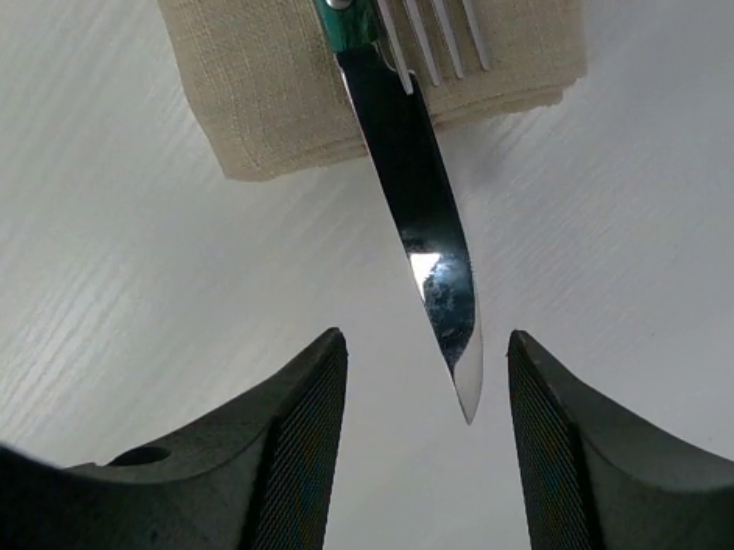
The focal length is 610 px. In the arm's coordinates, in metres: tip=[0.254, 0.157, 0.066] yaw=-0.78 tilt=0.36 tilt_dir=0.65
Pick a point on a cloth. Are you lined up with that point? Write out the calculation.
Cloth: pixel (265, 92)
Going straight down, the gripper lands at: (421, 289)
Error right in the image ≈ -0.038 m
Error up in the image ≈ 0.053 m
Image right, in the arm's axes = (cos(yaw), sin(yaw)) = (cos(-0.78), sin(-0.78)) = (0.711, -0.703)
Image up, in the arm's axes = (-sin(yaw), cos(yaw)) = (0.703, 0.711)
Move = error right × image right + error up × image up = -0.038 × (0.711, -0.703) + 0.053 × (0.703, 0.711) = (0.010, 0.064) m
Goal = tip + move = (0.254, 0.157) + (0.010, 0.064) = (0.264, 0.221) m
Length of the move = √(0.010² + 0.064²) = 0.065 m
Lined up (within 0.02 m)? 0.065 ≥ 0.02, so no
